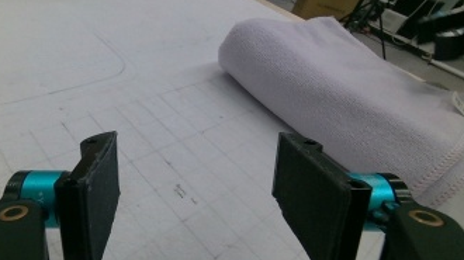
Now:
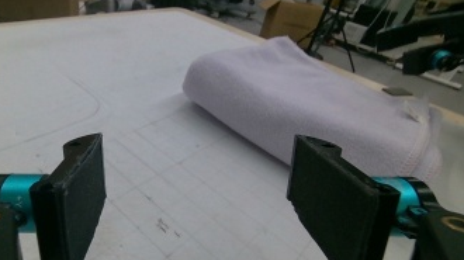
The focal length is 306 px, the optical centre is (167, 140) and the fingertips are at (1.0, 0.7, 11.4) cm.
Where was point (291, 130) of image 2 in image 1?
[325, 110]
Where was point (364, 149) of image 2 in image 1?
[405, 137]
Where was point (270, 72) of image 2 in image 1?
[312, 51]
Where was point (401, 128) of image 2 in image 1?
[445, 121]
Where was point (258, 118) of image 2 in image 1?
[290, 95]
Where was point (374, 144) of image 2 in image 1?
[416, 132]
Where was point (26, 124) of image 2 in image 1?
[50, 76]
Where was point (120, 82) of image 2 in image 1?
[147, 44]
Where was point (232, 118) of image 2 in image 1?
[263, 93]
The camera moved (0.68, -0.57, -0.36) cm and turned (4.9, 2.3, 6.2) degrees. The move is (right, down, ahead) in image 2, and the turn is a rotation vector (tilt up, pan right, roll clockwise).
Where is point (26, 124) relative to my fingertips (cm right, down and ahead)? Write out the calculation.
Same point in image 1: (50, 76)
Lens distortion: small
Corrected for the turn = (50, 76) rotated by (-4.9, -2.3, -6.2) degrees = (32, 116)
Shift in y = 116 - 124 = -8 px, too small to triangulate
Depth ≈ 22.8 cm
Right of the camera = (x - centre x) × depth / focal length = (26 - 167) × 22.8 / 306 = -10.5 cm
Down from the camera = (y - centre y) × depth / focal length = (124 - 140) × 22.8 / 306 = -1.2 cm
From the fingertips = (right, down, depth) - fingertips = (-10.5, -1.2, 22.8) - (1.0, 0.7, 11.4) = (-11.5, -1.9, 11.4) cm
Between the fingers? no
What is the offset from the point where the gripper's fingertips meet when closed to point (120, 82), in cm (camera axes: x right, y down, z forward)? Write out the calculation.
Same point in image 1: (147, 44)
Lens distortion: small
Corrected for the turn = (147, 44) rotated by (-4.9, -2.3, -6.2) degrees = (127, 75)
Shift in x = 127 - 120 = 7 px, too small to triangulate
Depth ≈ 30.6 cm
Right of the camera = (x - centre x) × depth / focal length = (120 - 167) × 30.6 / 306 = -4.7 cm
Down from the camera = (y - centre y) × depth / focal length = (82 - 140) × 30.6 / 306 = -5.8 cm
From the fingertips = (right, down, depth) - fingertips = (-4.7, -5.8, 30.6) - (1.0, 0.7, 11.4) = (-5.7, -6.5, 19.2) cm
Between the fingers? no
